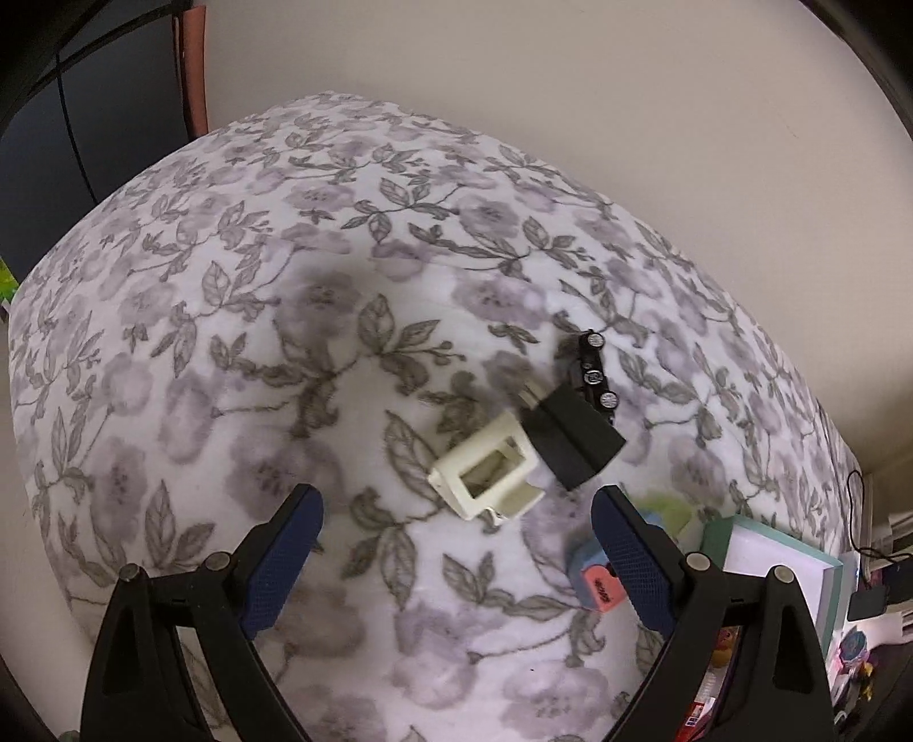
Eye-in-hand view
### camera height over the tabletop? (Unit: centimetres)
18.9 cm

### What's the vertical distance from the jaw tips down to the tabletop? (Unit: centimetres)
5.8 cm

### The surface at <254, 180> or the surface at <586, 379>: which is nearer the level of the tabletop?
the surface at <254, 180>

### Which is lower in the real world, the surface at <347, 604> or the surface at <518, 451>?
the surface at <347, 604>

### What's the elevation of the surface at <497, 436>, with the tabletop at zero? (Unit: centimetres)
2.8 cm

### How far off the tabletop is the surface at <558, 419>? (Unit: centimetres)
3.5 cm

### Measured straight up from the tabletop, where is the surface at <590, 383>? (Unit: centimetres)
2.5 cm

